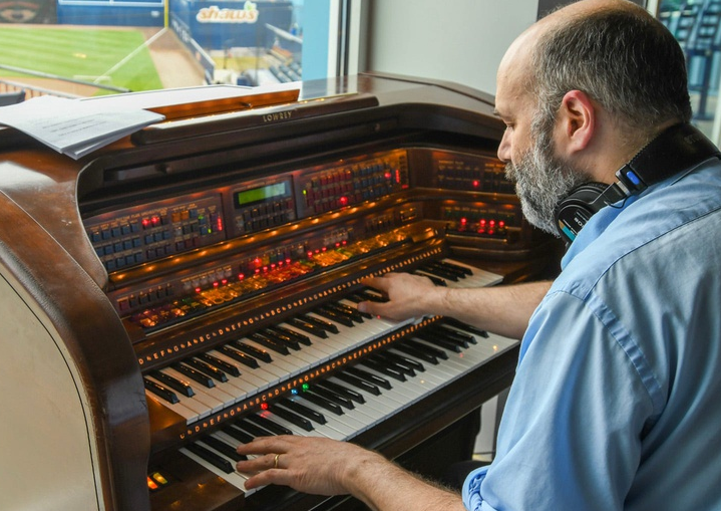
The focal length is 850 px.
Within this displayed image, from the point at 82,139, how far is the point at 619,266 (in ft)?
3.19

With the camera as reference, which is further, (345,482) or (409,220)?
(409,220)

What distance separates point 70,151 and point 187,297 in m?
0.39

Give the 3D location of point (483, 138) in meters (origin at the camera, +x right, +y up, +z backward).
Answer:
(0.35, 0.33, -2.43)

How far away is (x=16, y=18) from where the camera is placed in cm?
215

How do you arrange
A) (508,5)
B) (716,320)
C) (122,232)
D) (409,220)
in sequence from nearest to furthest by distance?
(716,320) → (122,232) → (409,220) → (508,5)

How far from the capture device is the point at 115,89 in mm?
2455

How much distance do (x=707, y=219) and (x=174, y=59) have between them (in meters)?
1.90

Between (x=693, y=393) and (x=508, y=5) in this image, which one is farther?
(x=508, y=5)

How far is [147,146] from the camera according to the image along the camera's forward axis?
1.66 m

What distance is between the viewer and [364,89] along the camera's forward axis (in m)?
2.48

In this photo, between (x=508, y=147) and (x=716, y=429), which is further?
(x=508, y=147)

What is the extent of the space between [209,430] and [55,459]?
14.0 inches

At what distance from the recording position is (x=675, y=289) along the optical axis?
1.05 metres

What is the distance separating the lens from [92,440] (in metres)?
1.12

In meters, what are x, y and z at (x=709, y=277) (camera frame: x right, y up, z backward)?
(0.42, -0.03, -1.05)

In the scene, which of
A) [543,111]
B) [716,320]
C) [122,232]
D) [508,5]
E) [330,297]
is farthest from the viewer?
[508,5]

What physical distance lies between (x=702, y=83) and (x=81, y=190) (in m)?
5.93

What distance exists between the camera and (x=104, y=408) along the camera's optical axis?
1.11 meters

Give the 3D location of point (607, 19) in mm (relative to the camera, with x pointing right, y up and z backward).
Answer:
(343, 328, -1198)

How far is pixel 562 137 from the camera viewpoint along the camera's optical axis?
1240 mm

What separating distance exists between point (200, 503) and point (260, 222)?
2.41 ft

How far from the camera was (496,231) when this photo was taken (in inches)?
93.5
